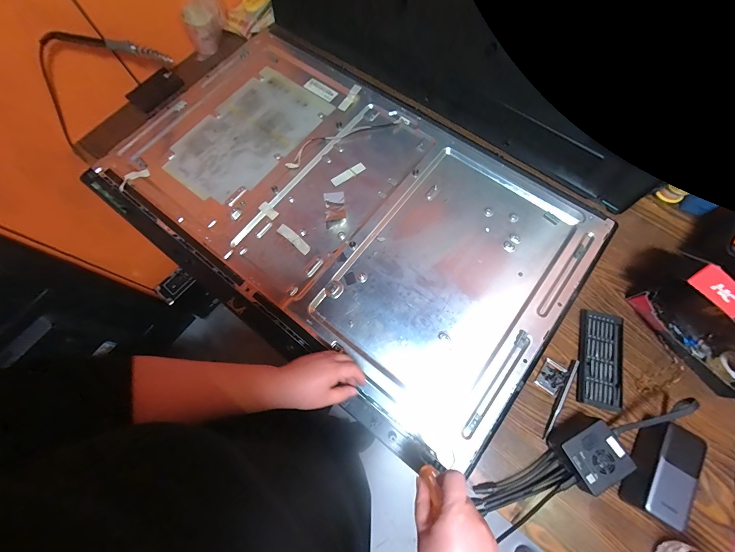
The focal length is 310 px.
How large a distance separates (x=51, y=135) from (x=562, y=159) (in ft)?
3.544

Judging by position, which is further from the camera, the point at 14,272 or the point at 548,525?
the point at 14,272

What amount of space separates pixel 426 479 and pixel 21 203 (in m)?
1.128

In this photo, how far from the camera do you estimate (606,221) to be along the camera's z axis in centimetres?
56.8

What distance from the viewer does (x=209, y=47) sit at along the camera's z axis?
0.692 metres

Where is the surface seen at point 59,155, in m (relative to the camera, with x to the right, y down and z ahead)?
(-0.732, -0.286, 0.734)

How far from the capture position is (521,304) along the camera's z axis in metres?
0.531

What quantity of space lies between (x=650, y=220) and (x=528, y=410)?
444 mm

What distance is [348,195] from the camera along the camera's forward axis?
600 millimetres

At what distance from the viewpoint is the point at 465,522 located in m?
0.289

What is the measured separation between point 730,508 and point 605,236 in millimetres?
431

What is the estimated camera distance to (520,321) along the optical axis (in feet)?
1.710

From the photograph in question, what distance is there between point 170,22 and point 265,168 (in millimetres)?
573

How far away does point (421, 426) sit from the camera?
1.594 feet

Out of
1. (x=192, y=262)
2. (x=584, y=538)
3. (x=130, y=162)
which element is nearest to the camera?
(x=584, y=538)

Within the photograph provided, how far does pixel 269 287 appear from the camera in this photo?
558 mm

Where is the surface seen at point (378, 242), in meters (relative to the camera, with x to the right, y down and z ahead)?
(0.020, -0.062, 0.571)

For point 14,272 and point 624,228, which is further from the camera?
point 14,272

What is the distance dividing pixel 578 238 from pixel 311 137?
1.784 feet

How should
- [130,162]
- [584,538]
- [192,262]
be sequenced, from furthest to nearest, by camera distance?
[130,162] → [192,262] → [584,538]

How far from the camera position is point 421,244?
57.2 cm

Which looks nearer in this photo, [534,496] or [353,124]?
[534,496]

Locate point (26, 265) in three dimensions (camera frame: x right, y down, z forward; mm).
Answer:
(-810, -24, 734)
